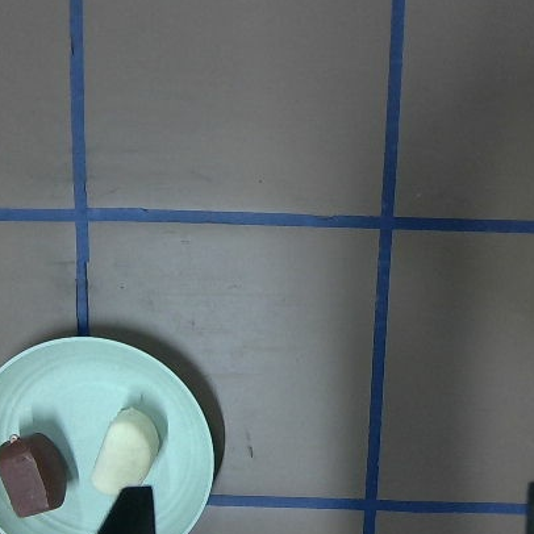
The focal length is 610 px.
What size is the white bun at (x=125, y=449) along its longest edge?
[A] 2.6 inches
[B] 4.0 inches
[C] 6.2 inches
A
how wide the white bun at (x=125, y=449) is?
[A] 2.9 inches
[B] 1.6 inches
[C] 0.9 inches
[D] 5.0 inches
B
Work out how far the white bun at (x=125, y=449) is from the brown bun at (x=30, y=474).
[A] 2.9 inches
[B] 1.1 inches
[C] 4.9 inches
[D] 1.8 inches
A
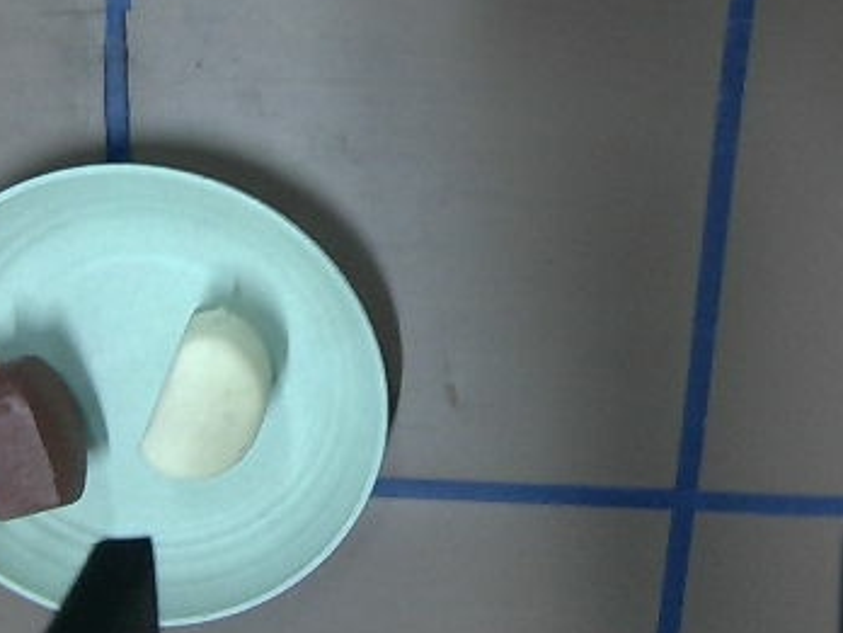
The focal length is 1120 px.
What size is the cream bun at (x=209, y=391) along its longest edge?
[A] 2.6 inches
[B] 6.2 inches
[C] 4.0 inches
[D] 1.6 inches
A
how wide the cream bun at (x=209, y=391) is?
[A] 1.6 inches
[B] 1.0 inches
A
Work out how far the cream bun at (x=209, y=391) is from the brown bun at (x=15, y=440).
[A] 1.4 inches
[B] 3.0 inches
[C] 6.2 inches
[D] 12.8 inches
B
